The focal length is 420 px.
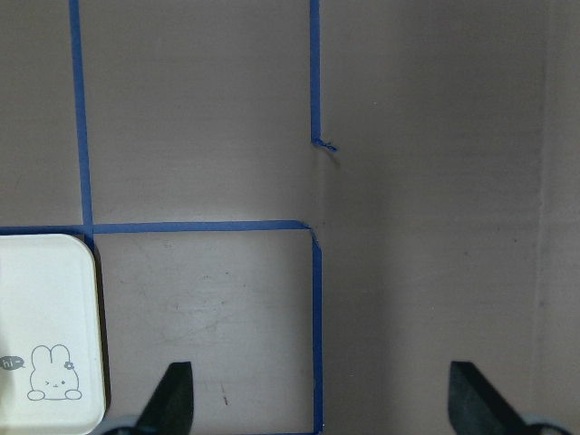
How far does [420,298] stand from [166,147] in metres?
0.314

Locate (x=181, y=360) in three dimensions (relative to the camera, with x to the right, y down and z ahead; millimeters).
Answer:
(-121, 154, 459)

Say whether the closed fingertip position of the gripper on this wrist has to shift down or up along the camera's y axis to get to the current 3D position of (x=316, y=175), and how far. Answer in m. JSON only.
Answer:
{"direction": "up", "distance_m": 0.103}

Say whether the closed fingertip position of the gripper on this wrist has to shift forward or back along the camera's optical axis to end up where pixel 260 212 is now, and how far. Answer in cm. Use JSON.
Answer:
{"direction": "forward", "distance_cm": 28.2}

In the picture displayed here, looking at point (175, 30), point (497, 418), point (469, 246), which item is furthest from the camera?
point (469, 246)

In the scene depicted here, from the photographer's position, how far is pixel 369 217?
444 millimetres

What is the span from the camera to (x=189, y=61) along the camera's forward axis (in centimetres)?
42.5

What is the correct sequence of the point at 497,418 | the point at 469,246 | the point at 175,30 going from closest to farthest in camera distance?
the point at 497,418, the point at 175,30, the point at 469,246

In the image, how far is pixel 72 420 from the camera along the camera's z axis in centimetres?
46.2

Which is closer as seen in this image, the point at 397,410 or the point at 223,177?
the point at 223,177

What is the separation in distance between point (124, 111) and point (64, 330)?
0.242 meters

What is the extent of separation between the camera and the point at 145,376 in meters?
0.460

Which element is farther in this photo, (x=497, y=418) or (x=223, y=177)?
(x=223, y=177)

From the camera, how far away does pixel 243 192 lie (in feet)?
1.444

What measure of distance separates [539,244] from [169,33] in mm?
445

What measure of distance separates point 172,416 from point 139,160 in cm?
36.0

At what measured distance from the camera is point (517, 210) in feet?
1.464

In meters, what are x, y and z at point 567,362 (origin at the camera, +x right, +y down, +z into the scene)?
(0.307, 0.160, 0.465)

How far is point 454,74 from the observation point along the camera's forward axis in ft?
1.412

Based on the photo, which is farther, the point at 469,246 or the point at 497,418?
the point at 469,246

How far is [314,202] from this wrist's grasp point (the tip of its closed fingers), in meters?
0.292

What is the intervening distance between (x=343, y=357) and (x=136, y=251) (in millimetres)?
251

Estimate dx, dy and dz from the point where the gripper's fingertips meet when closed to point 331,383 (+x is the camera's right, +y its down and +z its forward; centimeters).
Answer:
(3.1, 12.4, 30.4)

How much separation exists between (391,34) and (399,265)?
0.238 meters

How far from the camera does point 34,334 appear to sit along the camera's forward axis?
0.451m

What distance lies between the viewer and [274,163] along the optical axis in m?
0.437

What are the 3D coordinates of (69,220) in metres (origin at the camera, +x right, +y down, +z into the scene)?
(-0.234, 0.001, 0.441)
